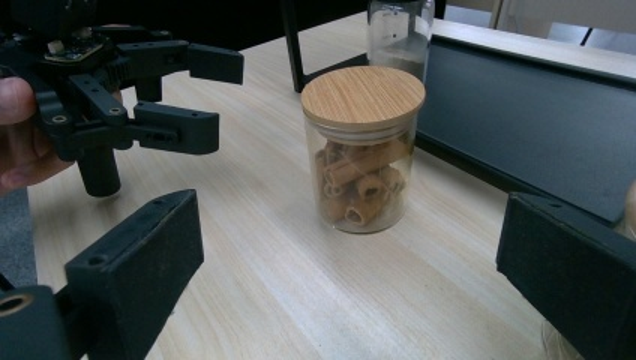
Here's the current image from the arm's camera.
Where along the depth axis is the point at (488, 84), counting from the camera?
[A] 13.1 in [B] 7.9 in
A
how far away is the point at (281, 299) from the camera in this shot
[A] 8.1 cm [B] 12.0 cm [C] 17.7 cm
C
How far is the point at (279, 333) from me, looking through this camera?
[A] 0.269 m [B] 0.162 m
B
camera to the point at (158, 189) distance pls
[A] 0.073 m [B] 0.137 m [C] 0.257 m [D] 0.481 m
C
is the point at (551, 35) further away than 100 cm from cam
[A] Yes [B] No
A
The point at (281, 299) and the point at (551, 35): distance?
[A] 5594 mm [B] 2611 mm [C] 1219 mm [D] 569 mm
B
